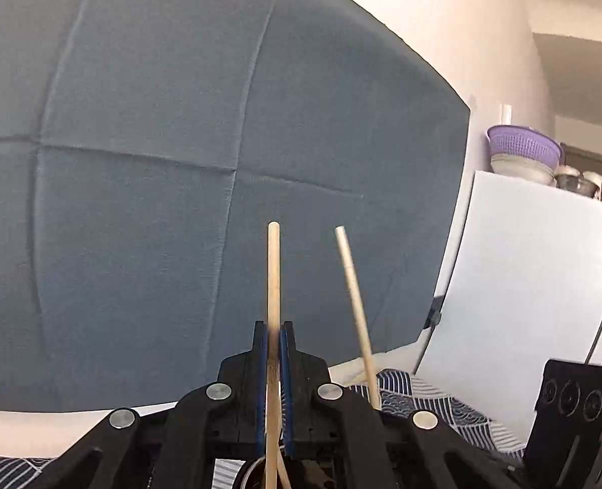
Operator: depth of the point at 45,426
(in centimeters) Round it.
Robot: Its depth is about 22 centimeters.
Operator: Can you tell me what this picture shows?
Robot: A black gripper and wooden sticks in front of a large grey-blue cloth backdrop, with a white cabinet or fridge on the right topped with baskets and bowls.
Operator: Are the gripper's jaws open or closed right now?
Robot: Nearly closed, around a wooden stick
Operator: Which is farther away in this picture, the white fridge at 522,279 or the grey-blue cloth at 120,179?
Robot: The white fridge is the farther one.
Operator: Please estimate how far the point at 459,116 lies from the point at 489,317. (in centimeters) Round it.
Robot: Estimated: 50 centimeters.
Operator: Which is nearer to the camera, would you say: the point at 82,322 or the point at 39,309?
Robot: the point at 39,309
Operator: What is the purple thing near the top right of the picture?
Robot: A plastic basket
